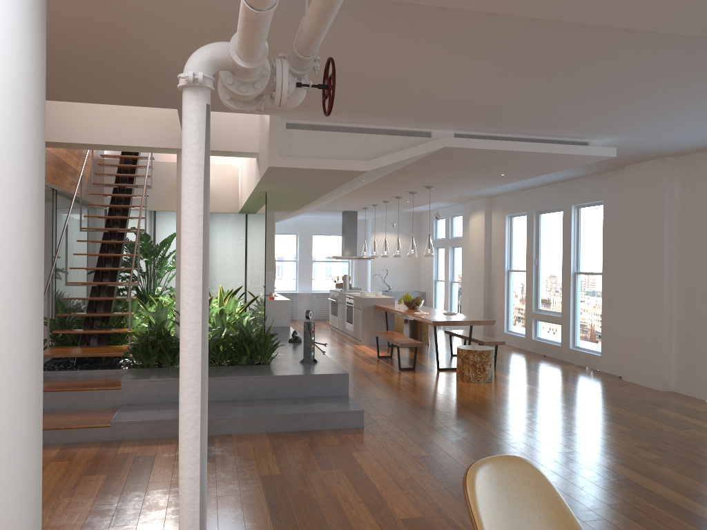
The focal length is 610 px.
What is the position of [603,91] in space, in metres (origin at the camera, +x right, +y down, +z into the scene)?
(1.80, -1.25, 4.41)

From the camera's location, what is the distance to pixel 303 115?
525 centimetres

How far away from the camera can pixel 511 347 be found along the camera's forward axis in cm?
1063

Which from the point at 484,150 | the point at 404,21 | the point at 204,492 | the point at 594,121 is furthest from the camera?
the point at 484,150

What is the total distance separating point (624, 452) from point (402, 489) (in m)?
1.97

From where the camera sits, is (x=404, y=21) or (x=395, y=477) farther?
(x=395, y=477)

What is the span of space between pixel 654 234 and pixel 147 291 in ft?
22.7

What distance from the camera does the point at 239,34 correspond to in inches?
82.7

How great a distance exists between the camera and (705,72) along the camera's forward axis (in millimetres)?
3949

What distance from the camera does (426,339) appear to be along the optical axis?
35.1ft

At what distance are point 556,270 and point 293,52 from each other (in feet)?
25.3

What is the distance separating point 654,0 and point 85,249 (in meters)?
8.44

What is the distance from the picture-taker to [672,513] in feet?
11.8

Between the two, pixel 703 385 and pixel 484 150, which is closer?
pixel 484 150

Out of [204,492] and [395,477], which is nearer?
[204,492]

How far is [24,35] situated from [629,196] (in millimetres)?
7216

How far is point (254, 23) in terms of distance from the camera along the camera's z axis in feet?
6.35

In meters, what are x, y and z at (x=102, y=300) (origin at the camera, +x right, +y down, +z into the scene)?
(-2.83, 0.40, 6.90)

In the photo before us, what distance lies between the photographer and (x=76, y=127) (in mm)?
5936

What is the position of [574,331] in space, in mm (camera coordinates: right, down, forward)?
(3284, 989, 9085)

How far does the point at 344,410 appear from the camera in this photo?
5.34 metres

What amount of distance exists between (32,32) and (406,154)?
3.80 m

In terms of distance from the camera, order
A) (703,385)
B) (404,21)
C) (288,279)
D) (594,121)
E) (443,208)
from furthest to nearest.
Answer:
(288,279), (443,208), (703,385), (594,121), (404,21)
